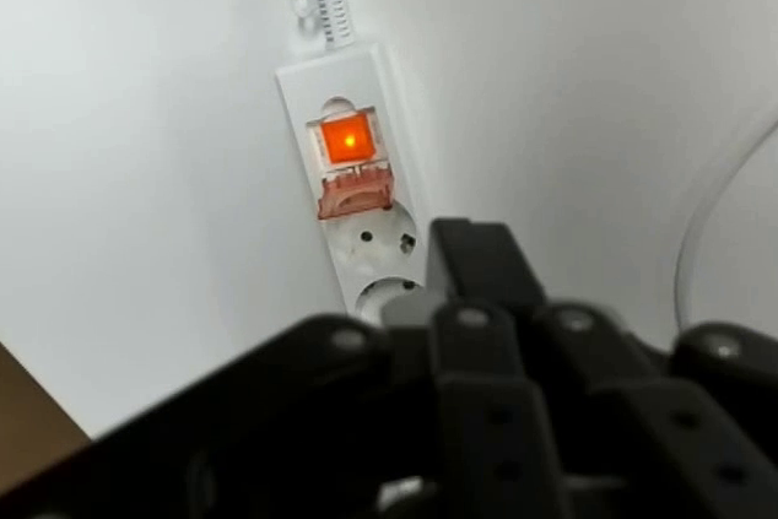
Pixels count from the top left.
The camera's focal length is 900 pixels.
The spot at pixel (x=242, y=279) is 0.0 inches above the table.
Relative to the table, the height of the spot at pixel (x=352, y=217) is 1.6 inches.
